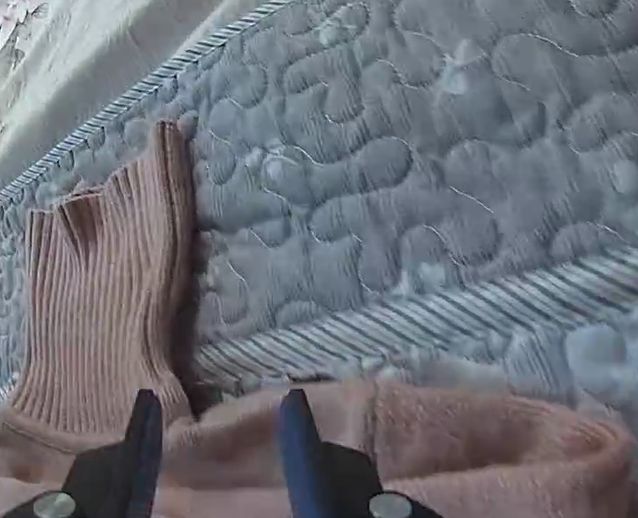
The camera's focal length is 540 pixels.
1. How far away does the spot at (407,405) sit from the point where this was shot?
Around 14.9cm
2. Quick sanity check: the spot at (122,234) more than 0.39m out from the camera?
No
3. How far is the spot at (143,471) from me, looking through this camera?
Around 9.1cm
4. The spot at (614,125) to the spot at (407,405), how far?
Around 10.1cm
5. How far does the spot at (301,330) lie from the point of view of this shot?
Around 19.1cm
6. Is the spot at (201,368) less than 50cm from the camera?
Yes
